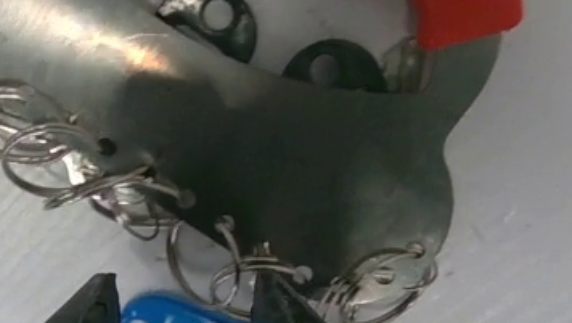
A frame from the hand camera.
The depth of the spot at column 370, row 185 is six inches.
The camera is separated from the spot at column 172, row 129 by six inches.
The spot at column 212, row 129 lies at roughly six inches from the camera.
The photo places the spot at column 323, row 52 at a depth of six inches.
